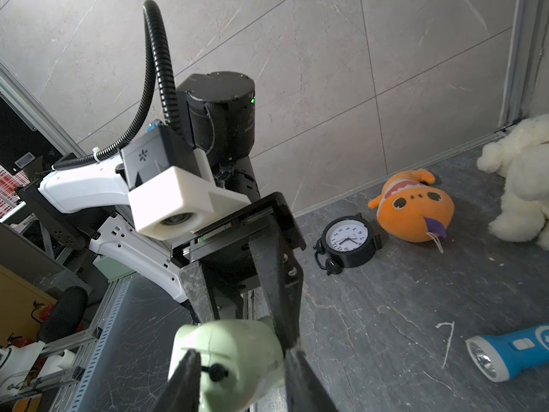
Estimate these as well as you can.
axial distance tip to the blue flashlight at (533, 347) (centimetres): 13.7
jaw alignment to the small black plug at (218, 374) (centimetres; use signs: + is right and down): [-1.1, 0.4]
the blue flashlight at (533, 347) side-to-side offset (centimetres; positive means right): 33.8
the small black plug at (218, 374) camera distance (centimetres): 9.4
